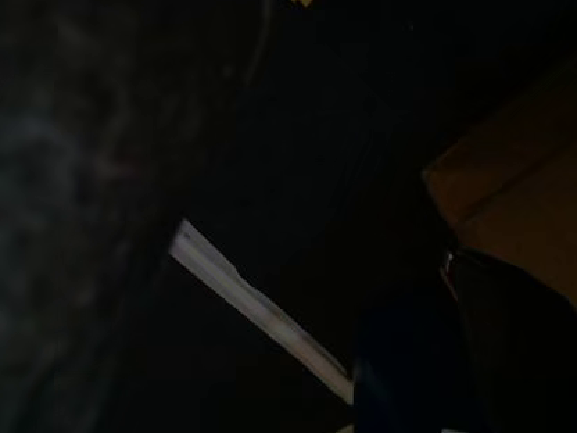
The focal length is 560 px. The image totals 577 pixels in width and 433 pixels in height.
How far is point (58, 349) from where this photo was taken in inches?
3.50

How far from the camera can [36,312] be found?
0.285ft

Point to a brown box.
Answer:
[569,186]

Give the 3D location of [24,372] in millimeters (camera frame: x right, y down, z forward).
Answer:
(-40, 24, 83)

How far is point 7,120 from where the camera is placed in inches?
3.48

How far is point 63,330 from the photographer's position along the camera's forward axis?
0.09m

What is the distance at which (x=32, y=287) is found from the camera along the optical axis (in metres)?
0.09

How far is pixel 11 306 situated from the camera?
8.4cm

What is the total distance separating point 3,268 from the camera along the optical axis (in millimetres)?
84

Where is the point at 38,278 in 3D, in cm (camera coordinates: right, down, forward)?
(-4.1, 1.0, 8.8)

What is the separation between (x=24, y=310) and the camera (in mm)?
85
